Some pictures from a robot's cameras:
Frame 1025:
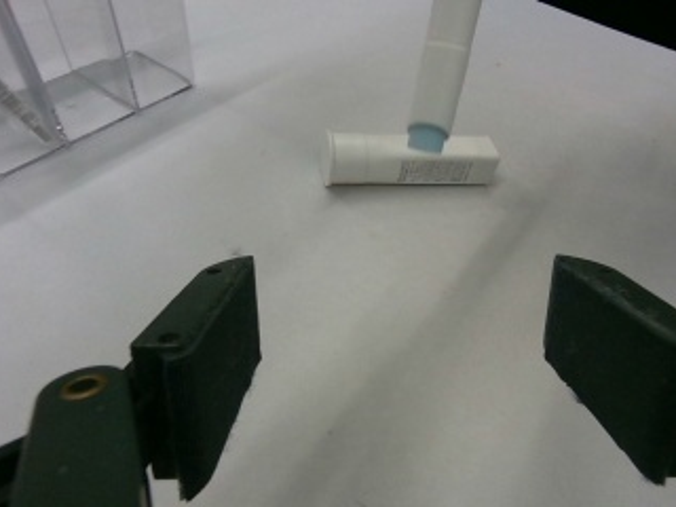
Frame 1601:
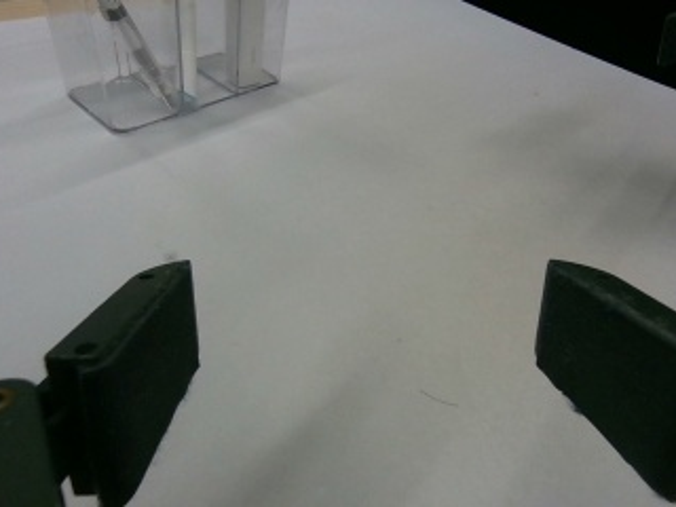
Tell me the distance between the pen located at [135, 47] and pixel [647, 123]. about 39.5 cm
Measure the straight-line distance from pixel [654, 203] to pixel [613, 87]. about 19.8 cm
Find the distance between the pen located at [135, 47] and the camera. about 22.5 cm
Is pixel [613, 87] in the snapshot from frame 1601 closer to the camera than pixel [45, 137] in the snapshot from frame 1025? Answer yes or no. no
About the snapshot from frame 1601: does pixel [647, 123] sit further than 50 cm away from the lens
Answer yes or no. no
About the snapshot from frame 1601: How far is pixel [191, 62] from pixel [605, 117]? about 33.0 cm
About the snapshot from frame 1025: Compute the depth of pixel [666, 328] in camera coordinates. about 6.8 cm
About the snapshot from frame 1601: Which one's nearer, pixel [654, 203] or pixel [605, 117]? pixel [654, 203]
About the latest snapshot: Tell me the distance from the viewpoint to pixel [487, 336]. about 19.5 cm
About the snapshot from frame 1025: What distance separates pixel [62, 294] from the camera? about 18.0 cm
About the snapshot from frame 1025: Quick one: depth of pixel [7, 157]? about 21.2 cm
